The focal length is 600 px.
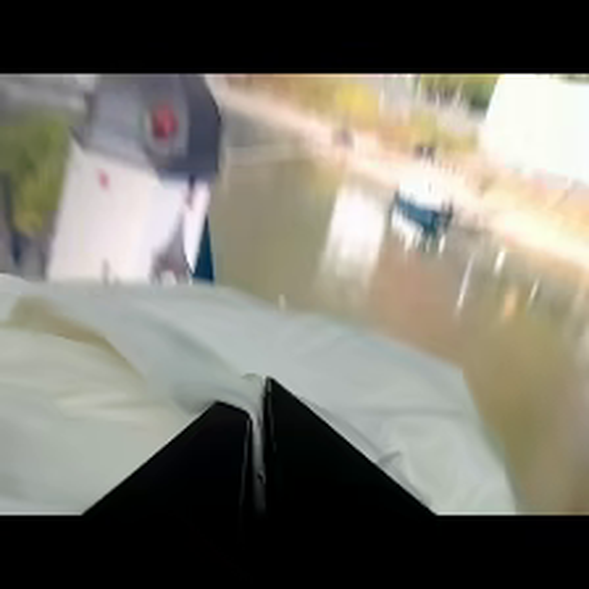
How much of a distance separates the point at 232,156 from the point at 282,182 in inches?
1.77

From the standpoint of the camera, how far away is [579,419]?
0.353 metres

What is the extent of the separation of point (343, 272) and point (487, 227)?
3.69 inches

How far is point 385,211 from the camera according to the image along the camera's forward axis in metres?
0.398

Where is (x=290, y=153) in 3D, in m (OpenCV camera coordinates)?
(0.025, -0.122, 0.425)

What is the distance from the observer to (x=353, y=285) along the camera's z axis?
0.401 metres

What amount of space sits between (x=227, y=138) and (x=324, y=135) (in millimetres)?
74

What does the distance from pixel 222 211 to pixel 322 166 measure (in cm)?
7.9

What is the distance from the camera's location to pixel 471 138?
38.2 centimetres

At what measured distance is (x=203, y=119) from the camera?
45.1 cm

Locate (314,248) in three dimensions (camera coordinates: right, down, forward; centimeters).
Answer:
(4.0, -5.4, 41.2)

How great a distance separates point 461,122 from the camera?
385 mm

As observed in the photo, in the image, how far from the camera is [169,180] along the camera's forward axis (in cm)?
45.6

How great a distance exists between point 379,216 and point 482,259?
70 mm

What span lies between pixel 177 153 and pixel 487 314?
25.2 centimetres

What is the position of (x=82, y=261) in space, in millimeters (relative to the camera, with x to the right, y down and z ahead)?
(-137, -52, 476)

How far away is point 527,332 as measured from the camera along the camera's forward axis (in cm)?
36.6

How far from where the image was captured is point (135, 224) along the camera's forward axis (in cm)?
46.3
